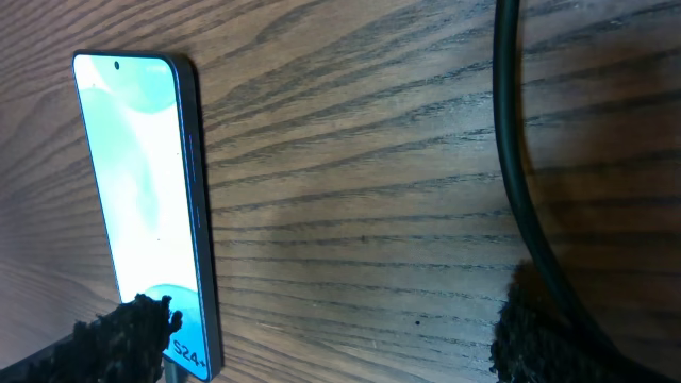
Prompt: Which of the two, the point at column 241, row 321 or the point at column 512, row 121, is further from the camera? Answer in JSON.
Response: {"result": "point at column 241, row 321"}

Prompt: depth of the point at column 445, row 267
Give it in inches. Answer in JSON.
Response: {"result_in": 4.1}

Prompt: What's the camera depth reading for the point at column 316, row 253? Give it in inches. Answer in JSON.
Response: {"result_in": 5.0}

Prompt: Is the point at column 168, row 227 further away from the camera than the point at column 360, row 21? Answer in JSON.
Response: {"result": true}

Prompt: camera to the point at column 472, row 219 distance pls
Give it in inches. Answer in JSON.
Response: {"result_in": 3.8}

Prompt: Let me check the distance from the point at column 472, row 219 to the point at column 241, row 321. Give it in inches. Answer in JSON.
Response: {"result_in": 4.6}

